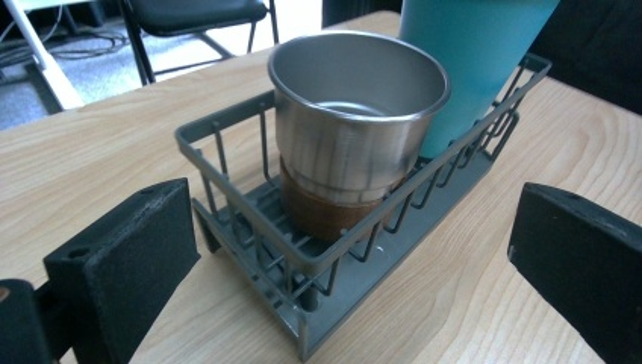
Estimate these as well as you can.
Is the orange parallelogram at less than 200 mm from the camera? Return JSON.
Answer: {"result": null}
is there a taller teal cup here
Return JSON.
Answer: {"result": true}
